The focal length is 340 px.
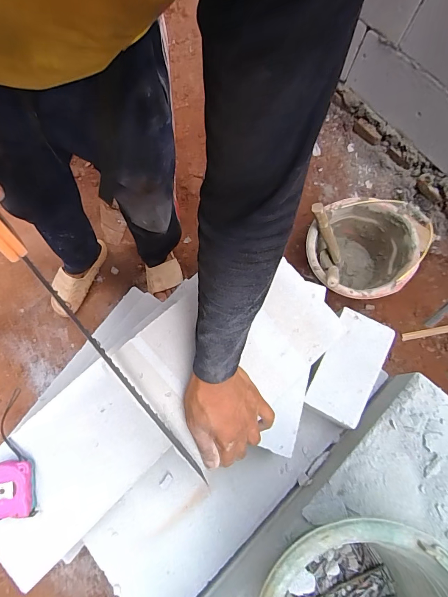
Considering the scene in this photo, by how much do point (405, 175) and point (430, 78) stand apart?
292 millimetres

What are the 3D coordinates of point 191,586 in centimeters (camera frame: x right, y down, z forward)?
(-5.8, 46.6, 56.8)

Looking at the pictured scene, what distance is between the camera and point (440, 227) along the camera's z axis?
1172 mm

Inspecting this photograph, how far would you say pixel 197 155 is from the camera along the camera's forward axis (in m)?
1.197

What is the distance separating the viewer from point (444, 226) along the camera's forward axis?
1.162 meters

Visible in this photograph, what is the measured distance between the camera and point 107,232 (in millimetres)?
1229

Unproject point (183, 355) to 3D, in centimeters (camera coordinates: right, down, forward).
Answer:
(-6.2, 8.0, 48.4)

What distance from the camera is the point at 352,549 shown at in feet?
1.695

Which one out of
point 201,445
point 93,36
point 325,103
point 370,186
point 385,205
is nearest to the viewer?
point 325,103

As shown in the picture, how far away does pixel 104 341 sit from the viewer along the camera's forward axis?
877mm

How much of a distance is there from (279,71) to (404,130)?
1.127 meters

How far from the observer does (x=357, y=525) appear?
0.390 meters

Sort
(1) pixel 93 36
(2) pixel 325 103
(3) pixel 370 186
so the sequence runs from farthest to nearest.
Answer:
(3) pixel 370 186, (1) pixel 93 36, (2) pixel 325 103

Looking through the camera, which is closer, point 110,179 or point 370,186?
point 110,179

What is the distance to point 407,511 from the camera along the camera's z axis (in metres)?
0.545

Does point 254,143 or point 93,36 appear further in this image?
point 93,36

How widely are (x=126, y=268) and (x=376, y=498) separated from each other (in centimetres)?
97.5

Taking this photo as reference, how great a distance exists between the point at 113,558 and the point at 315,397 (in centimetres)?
44.0

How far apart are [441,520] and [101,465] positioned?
53.0cm

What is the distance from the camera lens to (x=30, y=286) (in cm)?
117.0

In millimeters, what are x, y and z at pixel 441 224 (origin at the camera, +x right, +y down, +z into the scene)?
(704, -248, 1166)

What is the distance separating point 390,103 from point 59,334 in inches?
51.98

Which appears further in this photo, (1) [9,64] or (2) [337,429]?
(2) [337,429]
